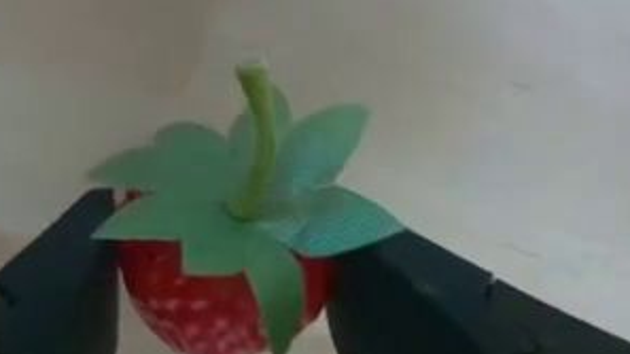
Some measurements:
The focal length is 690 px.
<question>What's the camera's distance to the strawberry at pixel 217,280? No need to be exact. Write numbers in words.</question>
<answer>Nine centimetres</answer>
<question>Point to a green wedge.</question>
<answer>Not visible</answer>
